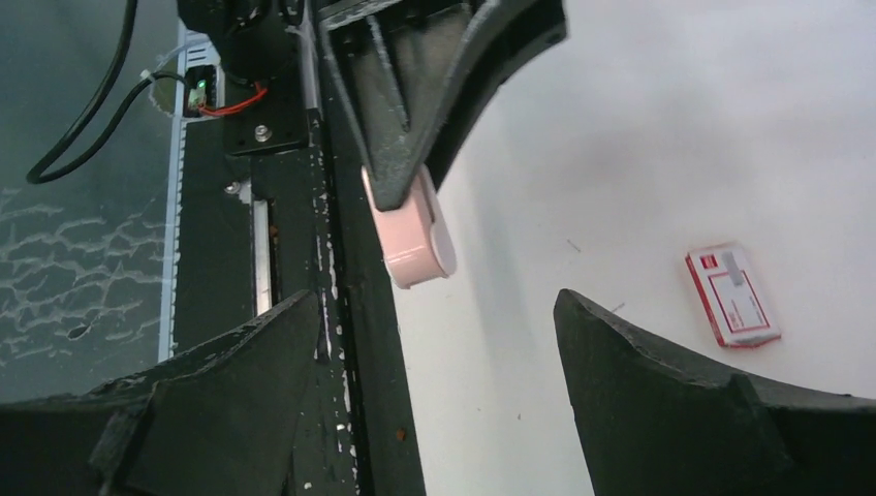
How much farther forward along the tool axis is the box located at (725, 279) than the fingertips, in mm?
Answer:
98 mm
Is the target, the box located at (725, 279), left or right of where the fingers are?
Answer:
right
